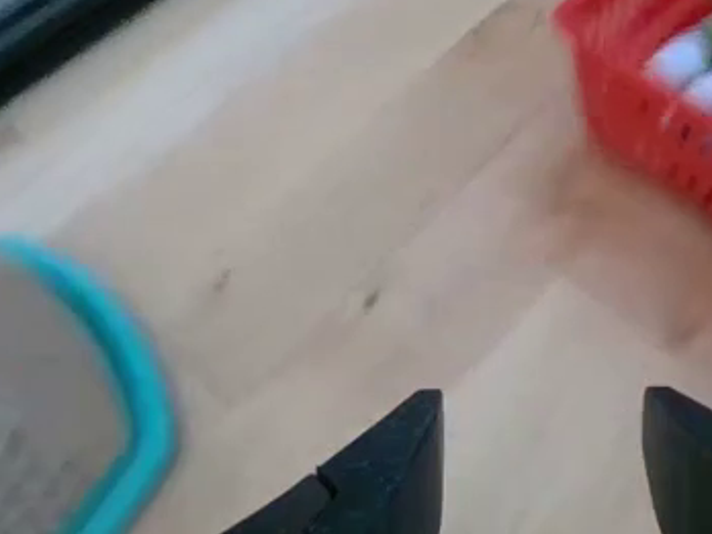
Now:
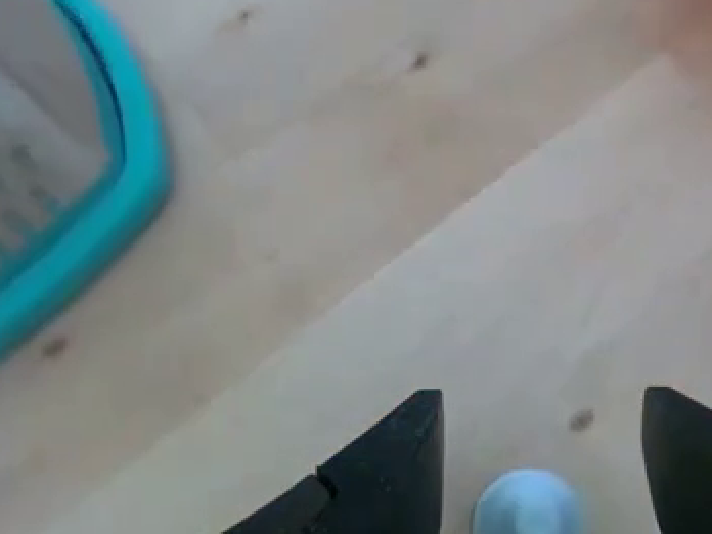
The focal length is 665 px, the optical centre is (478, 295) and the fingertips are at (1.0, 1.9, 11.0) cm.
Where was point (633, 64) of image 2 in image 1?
[543, 282]
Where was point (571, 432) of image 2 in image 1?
out of view
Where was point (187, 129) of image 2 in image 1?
[189, 392]
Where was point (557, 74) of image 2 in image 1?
[483, 298]
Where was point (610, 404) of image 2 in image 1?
out of view
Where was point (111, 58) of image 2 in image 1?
[116, 340]
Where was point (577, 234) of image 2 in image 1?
[514, 439]
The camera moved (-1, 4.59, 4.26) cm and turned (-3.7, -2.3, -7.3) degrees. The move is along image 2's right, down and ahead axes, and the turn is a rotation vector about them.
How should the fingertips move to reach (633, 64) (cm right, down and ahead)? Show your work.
Same point in image 1: (543, 282)
Lens distortion: small
Without the rotation = (543, 282) rotated by (3.7, 2.3, 7.3) degrees = (574, 249)
Shift in y = 249 - 64 = 185 px
Pixels from centre = 249 - 295 = -46 px
Depth = (focal length · move down - pixels from centre · move ahead) / shift = (665 · 4.59 - (-46) · 4.26) / 185 = (3052.35 - (-195.96)) / 185 = 3248.31 / 185 = 17.6 cm
Right of the camera = (x - centre x) · depth / focal length = (633 - 478) · 17.6 / 665 = 4.1 cm
Down from the camera = (y - centre y) · depth / focal length = (64 - 295) · 17.6 / 665 = -6.1 cm
Offset = (right, down, depth) - fingertips = (4.1, -6.1, 17.6) - (1.0, 1.9, 11.0) = (3.1, -8.0, 6.6) cm
Between the fingers? no
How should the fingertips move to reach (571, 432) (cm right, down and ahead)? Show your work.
Same point in image 1: out of view, so can't triangulate
Depth by eye ≈ 14.0 cm
Right of the camera = (x - centre x) · depth / focal length = (571 - 478) · 14.0 / 665 = 2.0 cm
Down from the camera = (y - centre y) · depth / focal length = (432 - 295) · 14.0 / 665 = 2.9 cm
Offset = (right, down, depth) - fingertips = (2.0, 2.9, 14.0) - (1.0, 1.9, 11.0) = (1.0, 1.0, 3.0) cm
Between the fingers? no
